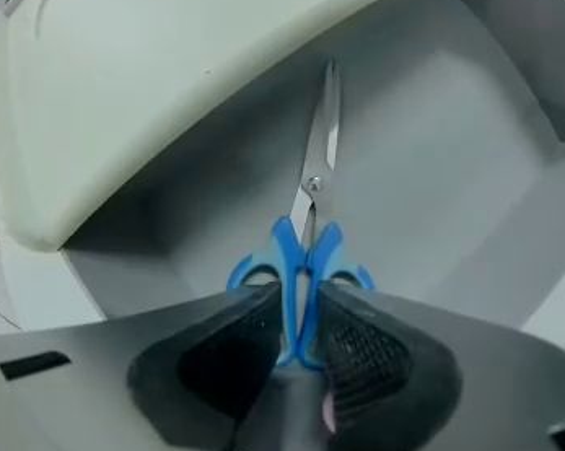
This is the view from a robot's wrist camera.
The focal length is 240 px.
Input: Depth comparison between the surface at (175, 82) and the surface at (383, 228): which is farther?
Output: The surface at (383, 228)
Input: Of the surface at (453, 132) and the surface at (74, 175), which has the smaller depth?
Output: The surface at (74, 175)
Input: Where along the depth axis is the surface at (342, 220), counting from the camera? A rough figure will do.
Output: About 118 millimetres
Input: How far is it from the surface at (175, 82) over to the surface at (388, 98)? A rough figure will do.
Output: About 97 millimetres
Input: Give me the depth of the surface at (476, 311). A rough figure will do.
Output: About 118 millimetres
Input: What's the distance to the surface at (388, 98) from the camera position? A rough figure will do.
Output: About 103 millimetres
